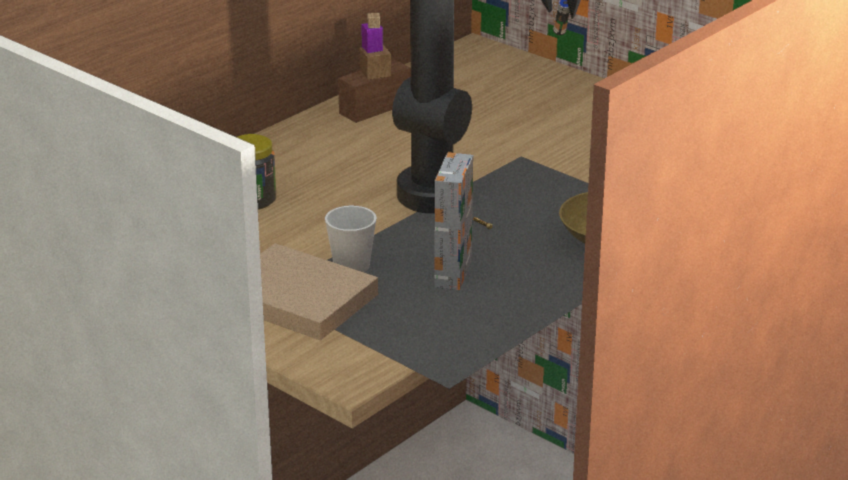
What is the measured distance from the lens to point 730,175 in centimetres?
199.5

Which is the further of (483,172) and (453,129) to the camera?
(483,172)

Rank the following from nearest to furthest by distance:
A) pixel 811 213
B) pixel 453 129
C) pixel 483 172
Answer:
1. pixel 811 213
2. pixel 453 129
3. pixel 483 172

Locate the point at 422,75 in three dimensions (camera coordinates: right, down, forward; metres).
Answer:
(-0.002, -0.241, 2.599)

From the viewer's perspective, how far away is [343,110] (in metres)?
2.977

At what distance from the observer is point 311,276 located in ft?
8.112

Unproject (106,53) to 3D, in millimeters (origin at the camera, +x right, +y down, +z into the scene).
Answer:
(-471, -276, 2625)

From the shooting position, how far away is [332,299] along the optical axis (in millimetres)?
2420

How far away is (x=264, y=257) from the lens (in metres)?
2.518

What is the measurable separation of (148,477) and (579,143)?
969mm

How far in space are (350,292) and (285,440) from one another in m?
0.906

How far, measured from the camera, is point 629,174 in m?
1.824

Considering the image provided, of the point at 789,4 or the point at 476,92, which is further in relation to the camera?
the point at 476,92

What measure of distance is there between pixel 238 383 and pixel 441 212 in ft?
1.569

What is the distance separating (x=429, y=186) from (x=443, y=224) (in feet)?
0.811

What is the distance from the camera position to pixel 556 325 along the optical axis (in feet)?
11.271

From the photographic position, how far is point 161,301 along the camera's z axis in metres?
2.128
